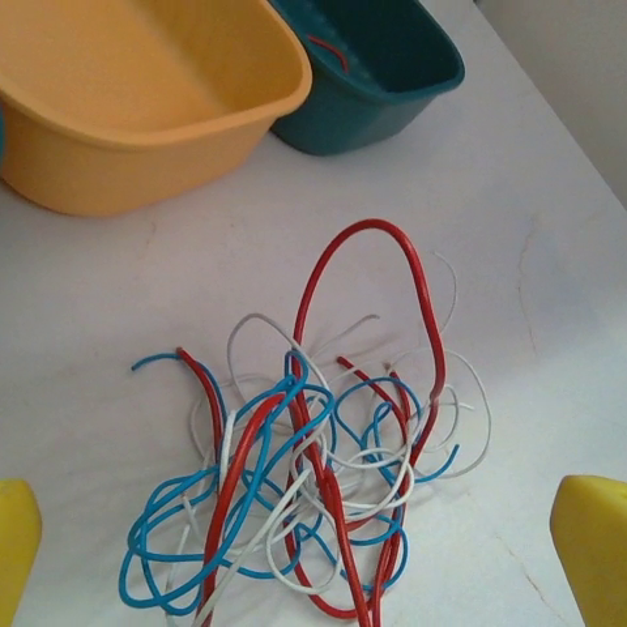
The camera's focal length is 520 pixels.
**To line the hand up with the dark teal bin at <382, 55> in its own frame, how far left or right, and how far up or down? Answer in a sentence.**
Move the gripper 2.8 inches to the right and 3.2 inches up.

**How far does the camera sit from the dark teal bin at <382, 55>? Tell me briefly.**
Approximately 15.8 inches.

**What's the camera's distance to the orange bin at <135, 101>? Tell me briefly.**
Somewhere near 10.9 inches.

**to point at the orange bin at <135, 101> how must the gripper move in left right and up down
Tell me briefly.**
Adjust 3.3 inches to the left and 2.2 inches up.

